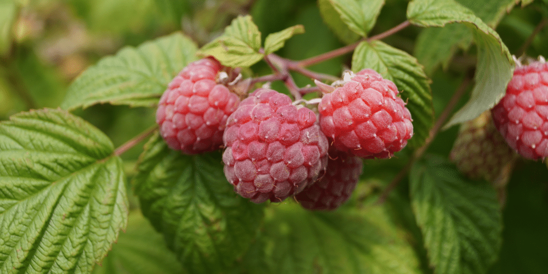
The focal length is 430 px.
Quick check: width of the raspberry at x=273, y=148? About 2.0 cm
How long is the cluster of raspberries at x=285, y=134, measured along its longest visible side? About 4.4 cm
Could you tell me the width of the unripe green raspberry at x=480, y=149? About 1.5 cm
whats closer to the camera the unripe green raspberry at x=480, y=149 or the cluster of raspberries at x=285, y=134 The cluster of raspberries
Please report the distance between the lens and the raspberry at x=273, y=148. About 7.3 cm
